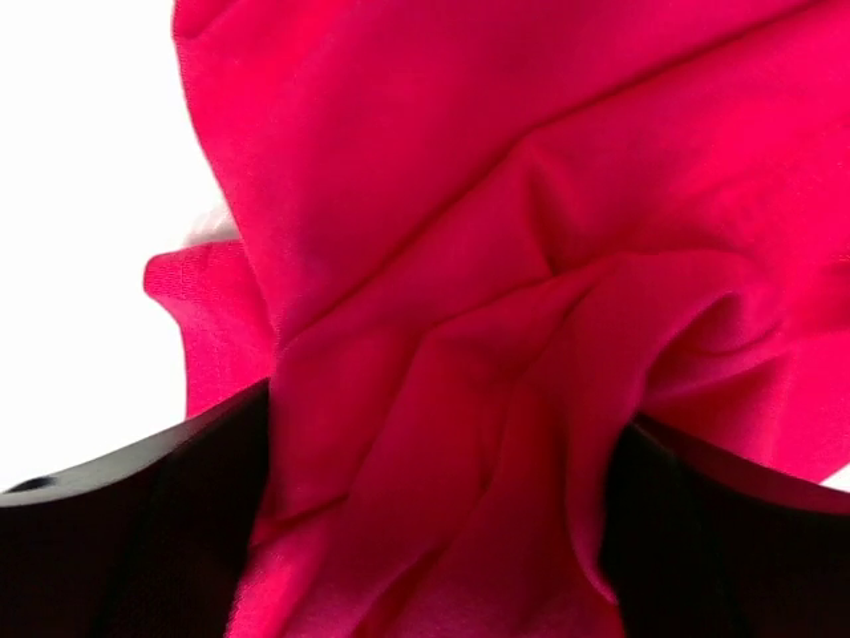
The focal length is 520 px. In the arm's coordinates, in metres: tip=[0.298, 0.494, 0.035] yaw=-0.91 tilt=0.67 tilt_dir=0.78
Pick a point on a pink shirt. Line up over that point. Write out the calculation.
Pink shirt: pixel (531, 265)
Spot straight below the gripper: (426, 381)
Error right in the image ~ 0.025 m
Error up in the image ~ 0.036 m
Image right, in the arm's axes = (cos(yaw), sin(yaw)) = (cos(-0.91), sin(-0.91)) = (0.614, -0.790)
Image up, in the arm's axes = (-sin(yaw), cos(yaw)) = (0.790, 0.614)
Move = error right * image right + error up * image up = 0.025 * (0.614, -0.790) + 0.036 * (0.790, 0.614) = (0.044, 0.002) m
Target = tip + move = (0.298, 0.494) + (0.044, 0.002) = (0.342, 0.496) m
Length of the move = sqrt(0.044**2 + 0.002**2) = 0.044 m
Lined up to begin with (within 0.02 m)? 0.044 >= 0.02, so no
